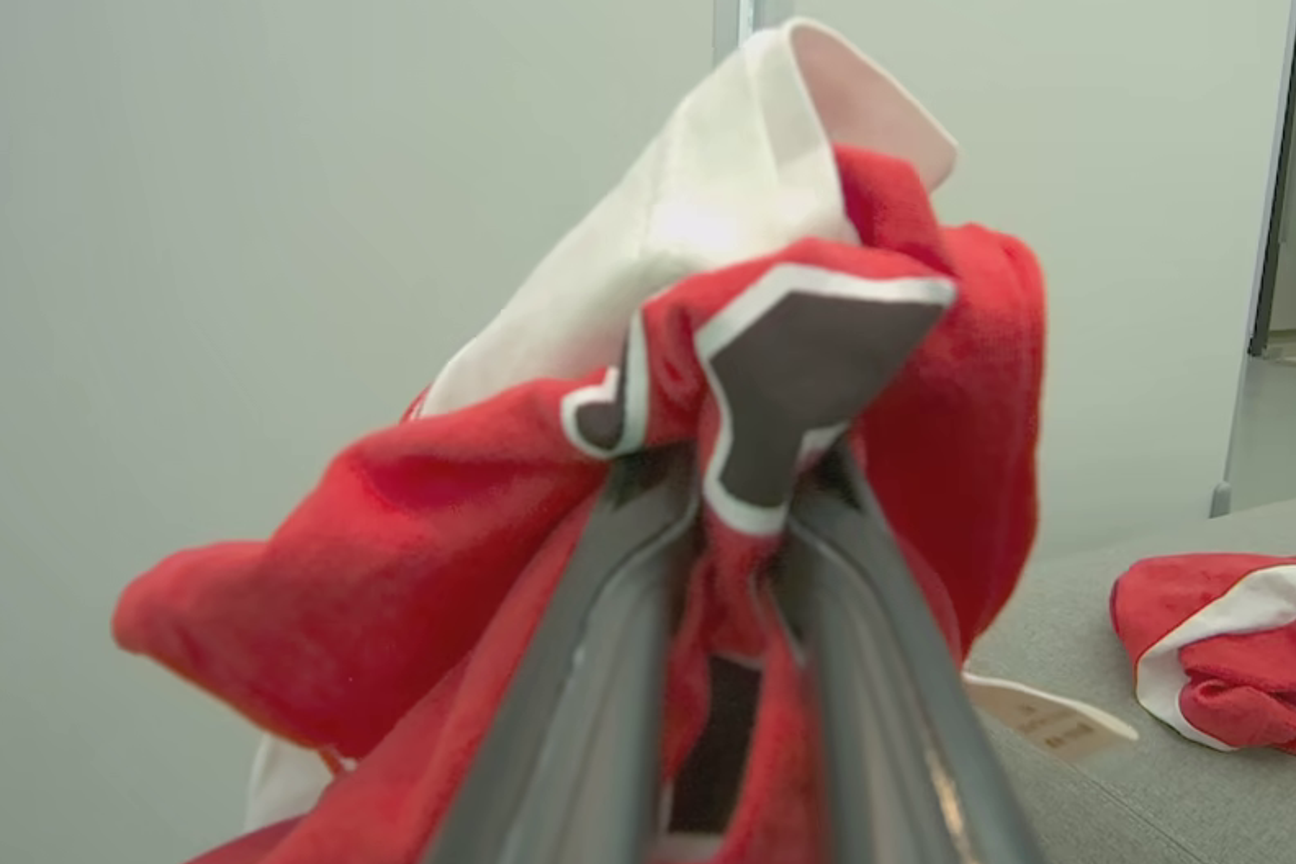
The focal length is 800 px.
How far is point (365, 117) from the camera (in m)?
0.648
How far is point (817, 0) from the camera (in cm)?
82.8
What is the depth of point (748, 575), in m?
0.078
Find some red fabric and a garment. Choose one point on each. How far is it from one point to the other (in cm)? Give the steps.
Red fabric: at (351, 625), depth ≈ 9.8 cm
Garment: at (1273, 666), depth ≈ 45.8 cm
Gap across the image ≈ 40.1 cm
Depth gap = 45.8 - 9.8 = 36.0 cm
Total distance = √(gap across the image² + depth gap²) = √(40.1² + 36.0²) = 53.9 cm
